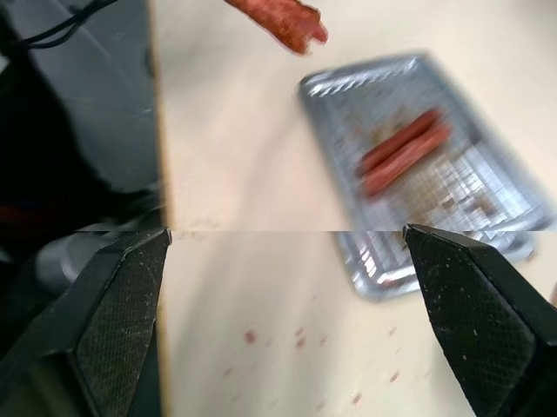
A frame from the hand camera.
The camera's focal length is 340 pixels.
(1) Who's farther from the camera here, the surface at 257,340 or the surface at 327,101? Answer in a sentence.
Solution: I'd go with the surface at 327,101.
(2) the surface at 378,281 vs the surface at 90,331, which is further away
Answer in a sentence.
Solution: The more distant is the surface at 378,281.
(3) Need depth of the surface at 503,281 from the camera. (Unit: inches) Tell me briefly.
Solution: About 2.6 inches.
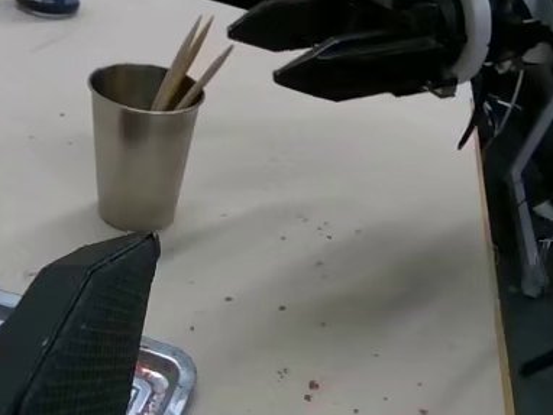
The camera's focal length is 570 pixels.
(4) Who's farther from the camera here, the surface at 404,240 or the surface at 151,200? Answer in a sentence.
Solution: I'd go with the surface at 404,240.
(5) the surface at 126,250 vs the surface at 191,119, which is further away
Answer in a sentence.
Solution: The more distant is the surface at 191,119.
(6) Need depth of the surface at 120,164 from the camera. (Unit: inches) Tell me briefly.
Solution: About 13.0 inches.
